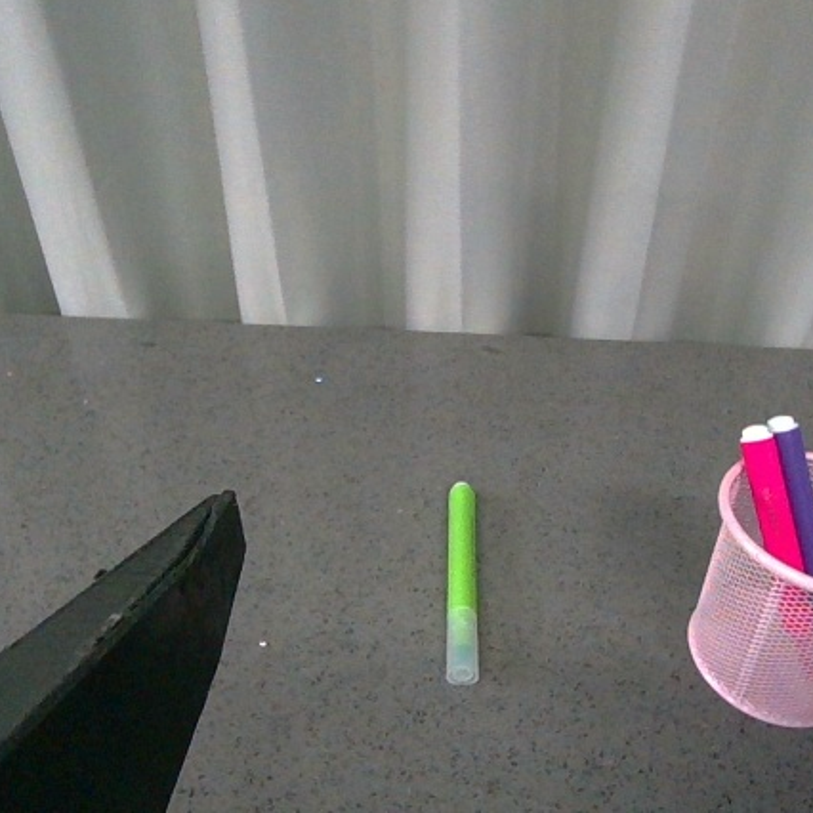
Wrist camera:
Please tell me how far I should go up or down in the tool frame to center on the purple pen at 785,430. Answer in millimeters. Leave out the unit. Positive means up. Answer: -117
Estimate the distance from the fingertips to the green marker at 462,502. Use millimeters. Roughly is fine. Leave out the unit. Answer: 367
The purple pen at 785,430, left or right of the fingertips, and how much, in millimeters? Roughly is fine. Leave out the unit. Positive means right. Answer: 125
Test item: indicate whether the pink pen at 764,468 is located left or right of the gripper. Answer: right
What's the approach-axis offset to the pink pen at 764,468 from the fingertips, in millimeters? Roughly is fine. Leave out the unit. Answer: 181
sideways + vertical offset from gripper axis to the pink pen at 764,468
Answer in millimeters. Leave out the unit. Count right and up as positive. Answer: [115, -130]
